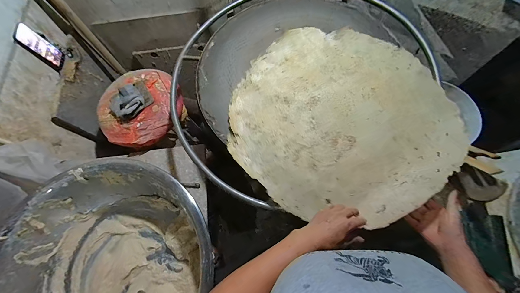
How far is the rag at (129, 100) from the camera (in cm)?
82.5
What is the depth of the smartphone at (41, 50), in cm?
83.8
